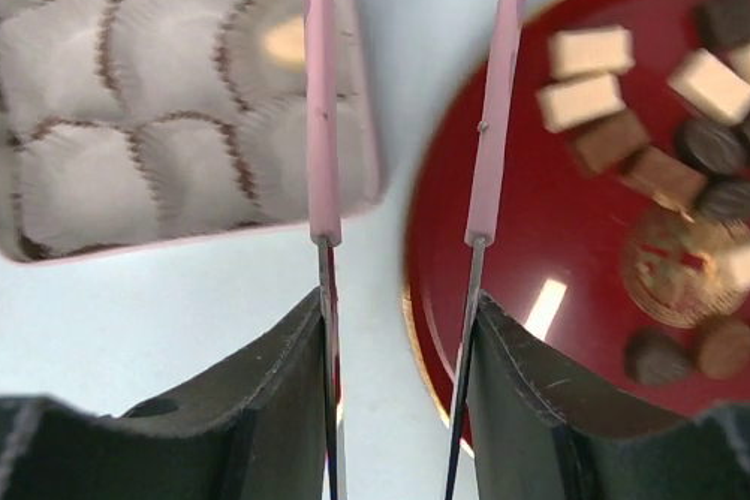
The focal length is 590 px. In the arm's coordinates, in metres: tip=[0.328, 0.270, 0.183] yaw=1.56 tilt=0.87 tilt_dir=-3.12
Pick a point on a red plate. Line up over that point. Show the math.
Red plate: pixel (574, 235)
Spot straight below the gripper: (417, 259)
Gap right in the picture: about 0.082 m
Gap up in the picture: about 0.011 m
Picture right, in the arm's axes = (cos(yaw), sin(yaw)) = (cos(1.56), sin(1.56)) = (0.011, 1.000)
Picture up, in the arm's axes = (-sin(yaw), cos(yaw)) = (-1.000, 0.011)
Move = gap right * picture right + gap up * picture up = 0.082 * (0.011, 1.000) + 0.011 * (-1.000, 0.011) = (-0.010, 0.082) m
New position = tip + move = (0.328, 0.270) + (-0.010, 0.082) = (0.318, 0.352) m
Length of the move = sqrt((-0.010)^2 + 0.082^2) = 0.083 m
Lined up before the move (within 0.02 m)? 0.083 >= 0.02, so no
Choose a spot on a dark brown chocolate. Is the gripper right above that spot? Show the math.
Dark brown chocolate: pixel (657, 175)
Spot straight below the gripper: (417, 259)
Gap right in the picture: about 0.120 m
Gap up in the picture: about 0.041 m
Picture right, in the arm's axes = (cos(yaw), sin(yaw)) = (cos(1.56), sin(1.56)) = (0.011, 1.000)
Picture up, in the arm's axes = (-sin(yaw), cos(yaw)) = (-1.000, 0.011)
Move = gap right * picture right + gap up * picture up = 0.120 * (0.011, 1.000) + 0.041 * (-1.000, 0.011) = (-0.040, 0.120) m
New position = tip + move = (0.328, 0.270) + (-0.040, 0.120) = (0.288, 0.390) m
Length of the move = sqrt((-0.040)^2 + 0.120^2) = 0.126 m
Lined up (within 0.02 m)? 0.126 >= 0.02, so no
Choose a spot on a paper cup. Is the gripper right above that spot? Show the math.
Paper cup: pixel (48, 78)
Spot straight below the gripper: (417, 259)
Gap right in the picture: about -0.192 m
Gap up in the picture: about 0.097 m
Picture right, in the arm's axes = (cos(yaw), sin(yaw)) = (cos(1.56), sin(1.56)) = (0.011, 1.000)
Picture up, in the arm's axes = (-sin(yaw), cos(yaw)) = (-1.000, 0.011)
Move = gap right * picture right + gap up * picture up = -0.192 * (0.011, 1.000) + 0.097 * (-1.000, 0.011) = (-0.099, -0.191) m
New position = tip + move = (0.328, 0.270) + (-0.099, -0.191) = (0.229, 0.079) m
Length of the move = sqrt((-0.099)^2 + (-0.191)^2) = 0.215 m
Lined up (within 0.02 m)? 0.215 >= 0.02, so no
